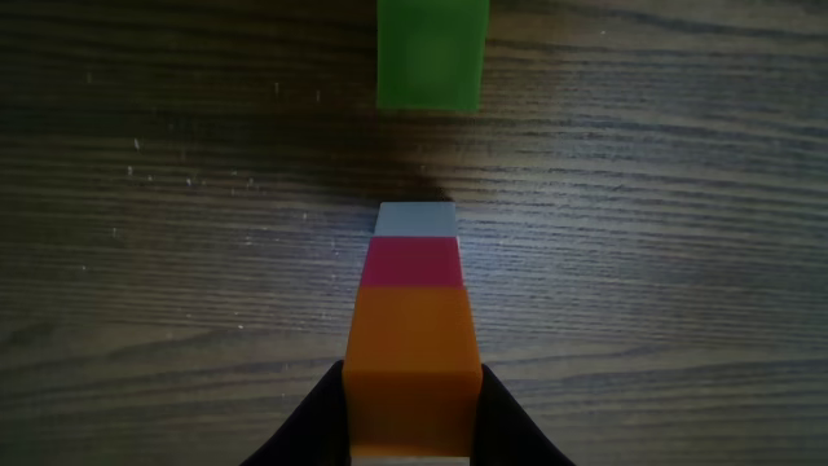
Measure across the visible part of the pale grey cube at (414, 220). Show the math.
True size: about 2.5 cm
Edges: (377, 220), (456, 220)
Size in pixels = 456 - 377 = 79 px
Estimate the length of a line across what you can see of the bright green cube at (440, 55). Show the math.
True size: about 2.5 cm
Edges: (378, 55), (483, 55)
Size in pixels = 483 - 378 = 105 px
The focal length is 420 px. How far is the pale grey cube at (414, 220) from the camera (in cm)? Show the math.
Depth = focal length * true size / size in pixels = 420 * 2.5 / 79 = 13.3 cm
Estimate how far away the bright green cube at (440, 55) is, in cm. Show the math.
Depth = focal length * true size / size in pixels = 420 * 2.5 / 105 = 10.0 cm
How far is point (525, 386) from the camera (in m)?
0.183
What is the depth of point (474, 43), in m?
0.100
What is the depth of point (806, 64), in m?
0.122
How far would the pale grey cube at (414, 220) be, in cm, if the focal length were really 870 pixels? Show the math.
Depth = focal length * true size / size in pixels = 870 * 2.5 / 79 = 27.5 cm
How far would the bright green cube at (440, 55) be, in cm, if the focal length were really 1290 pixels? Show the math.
Depth = focal length * true size / size in pixels = 1290 * 2.5 / 105 = 30.7 cm
